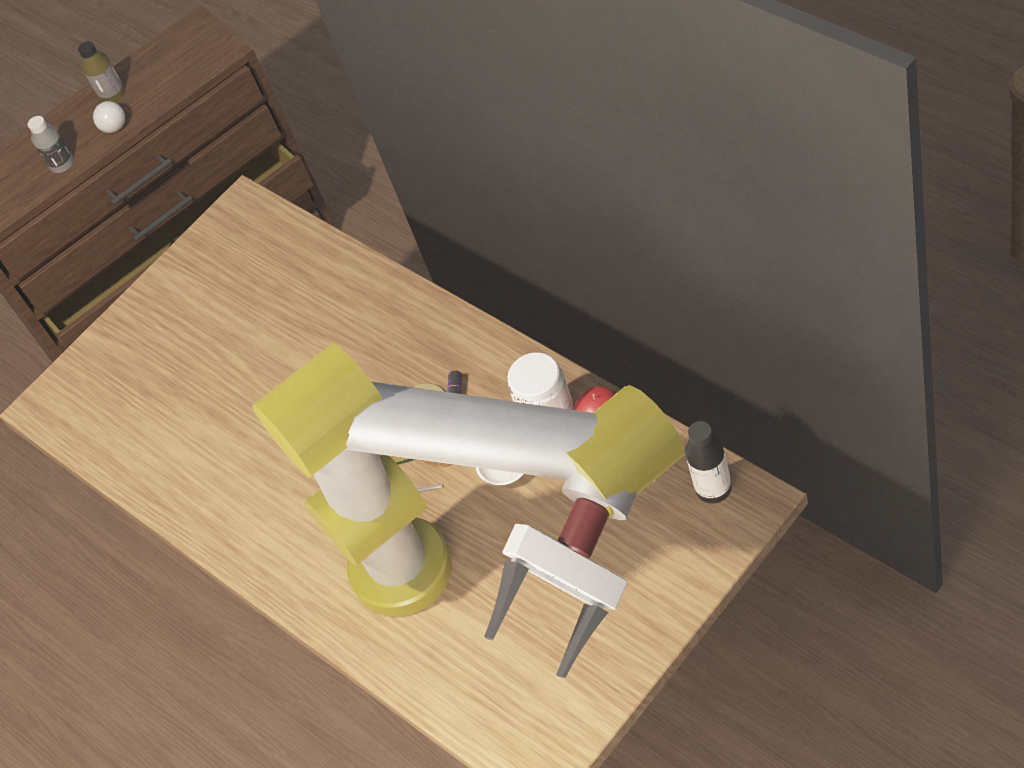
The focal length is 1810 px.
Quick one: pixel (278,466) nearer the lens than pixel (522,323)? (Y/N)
Y

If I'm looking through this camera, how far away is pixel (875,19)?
3.81 m

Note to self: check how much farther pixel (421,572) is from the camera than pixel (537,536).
0.36 m

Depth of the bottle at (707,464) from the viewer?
2.35 m

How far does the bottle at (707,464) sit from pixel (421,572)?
0.41 m

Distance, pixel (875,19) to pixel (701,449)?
1.78 m

